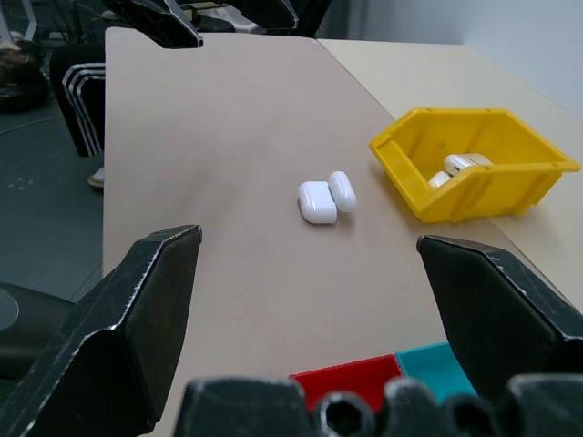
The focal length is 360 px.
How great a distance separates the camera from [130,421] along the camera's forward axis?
6.4cm

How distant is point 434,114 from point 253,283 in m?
0.271

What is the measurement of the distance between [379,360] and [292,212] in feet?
0.543

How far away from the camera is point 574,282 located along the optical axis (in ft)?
1.057

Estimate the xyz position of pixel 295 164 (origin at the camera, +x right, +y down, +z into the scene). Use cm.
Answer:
(1.0, -5.9, 39.6)

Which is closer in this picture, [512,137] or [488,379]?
[488,379]

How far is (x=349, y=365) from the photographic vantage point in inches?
8.12

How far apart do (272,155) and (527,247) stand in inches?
10.85

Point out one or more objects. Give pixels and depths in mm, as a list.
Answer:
- white case [325, 197]: 335 mm

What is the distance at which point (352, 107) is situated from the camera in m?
0.521

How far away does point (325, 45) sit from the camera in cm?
70.5

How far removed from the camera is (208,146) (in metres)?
0.400

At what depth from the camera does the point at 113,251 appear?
11.01 inches

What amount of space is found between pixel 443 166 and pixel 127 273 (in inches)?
16.96

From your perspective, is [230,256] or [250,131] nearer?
[230,256]

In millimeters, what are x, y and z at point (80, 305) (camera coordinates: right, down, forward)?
(-35, 15, 60)

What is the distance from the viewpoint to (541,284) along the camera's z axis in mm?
66

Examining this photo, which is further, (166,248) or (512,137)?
(512,137)
